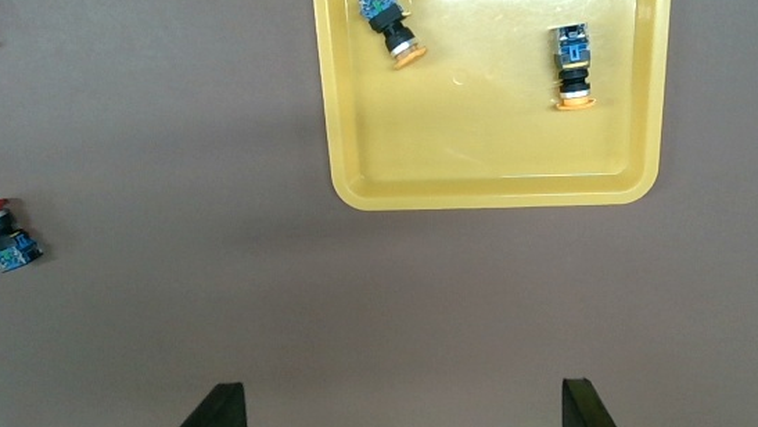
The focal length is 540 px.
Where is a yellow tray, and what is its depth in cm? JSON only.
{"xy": [459, 129], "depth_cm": 56.2}
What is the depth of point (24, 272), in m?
0.645
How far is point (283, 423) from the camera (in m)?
0.685
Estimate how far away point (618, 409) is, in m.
0.647
